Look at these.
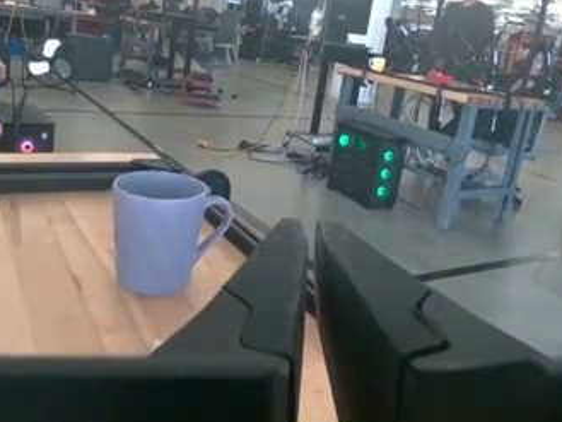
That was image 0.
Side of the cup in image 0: left.
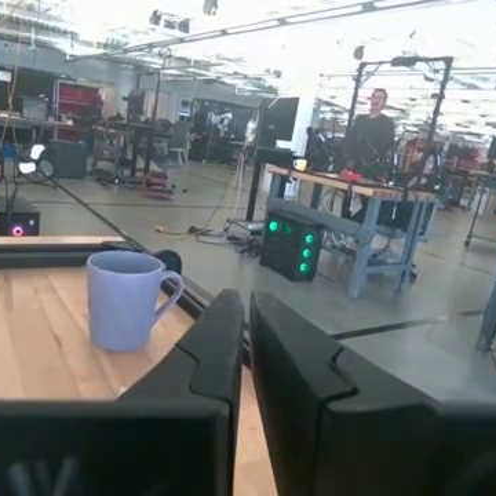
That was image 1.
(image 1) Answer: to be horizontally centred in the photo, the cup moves right.
